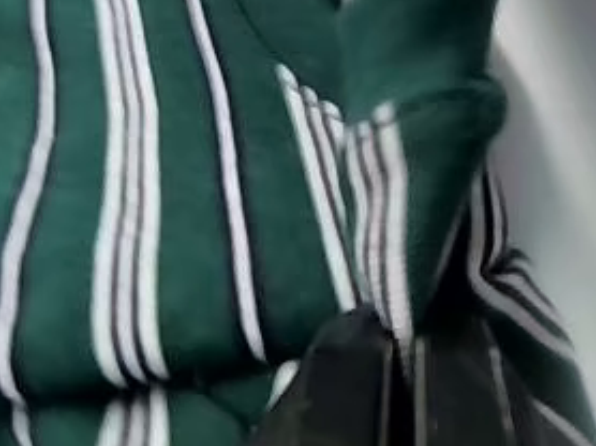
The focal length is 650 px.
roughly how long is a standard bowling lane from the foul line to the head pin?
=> about 60 feet (18 m)
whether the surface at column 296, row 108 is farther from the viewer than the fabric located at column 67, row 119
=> No.
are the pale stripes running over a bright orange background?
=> no, the background is dark green
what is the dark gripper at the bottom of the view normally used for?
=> it's used for grasping and holding things.
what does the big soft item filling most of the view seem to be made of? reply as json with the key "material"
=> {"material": "fabric"}
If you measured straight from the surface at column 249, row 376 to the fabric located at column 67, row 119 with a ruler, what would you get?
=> Approx. 0.072 metres.
